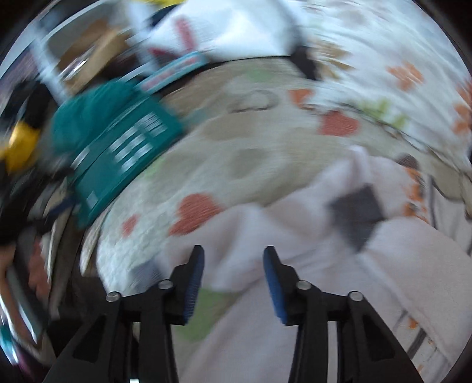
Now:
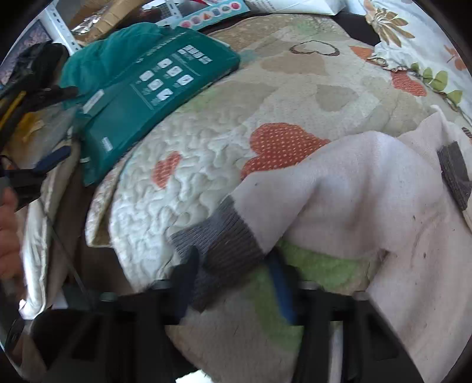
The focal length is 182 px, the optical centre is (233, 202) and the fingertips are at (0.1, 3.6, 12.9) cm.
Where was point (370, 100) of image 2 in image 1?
[281, 160]
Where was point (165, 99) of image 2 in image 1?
[129, 168]
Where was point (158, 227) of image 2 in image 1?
[124, 264]
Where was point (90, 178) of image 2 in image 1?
[81, 222]
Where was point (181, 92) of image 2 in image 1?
[141, 161]
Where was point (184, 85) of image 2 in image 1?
[143, 155]
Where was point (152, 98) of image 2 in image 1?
[121, 166]
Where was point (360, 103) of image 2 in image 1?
[269, 165]
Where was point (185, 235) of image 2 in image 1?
[137, 270]
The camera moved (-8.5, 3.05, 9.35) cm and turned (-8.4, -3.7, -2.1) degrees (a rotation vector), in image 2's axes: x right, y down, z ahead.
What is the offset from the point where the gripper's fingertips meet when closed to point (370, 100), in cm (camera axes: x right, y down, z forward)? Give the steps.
In image 1: (281, 160)
Lens distortion: too large to triangulate
Depth by eye ≈ 15.4 cm
Right of the camera ≈ 17.5 cm
Down from the camera ≈ -13.1 cm
Offset = (right, down, depth) - fingertips = (17.5, -13.1, 15.4) - (0.1, 3.6, 12.9) = (17.4, -16.7, 2.5) cm
Is that point where the fingertips would close? no
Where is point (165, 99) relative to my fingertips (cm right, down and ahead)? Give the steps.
In image 1: (129, 168)
Lens distortion: too large to triangulate
Depth by eye ≈ 23.0 cm
Right of the camera ≈ -10.3 cm
Down from the camera ≈ -15.7 cm
Offset = (right, down, depth) - fingertips = (-10.3, -15.7, 23.0) - (0.1, 3.6, 12.9) = (-10.4, -19.3, 10.1) cm
Is that point where the fingertips would close? no
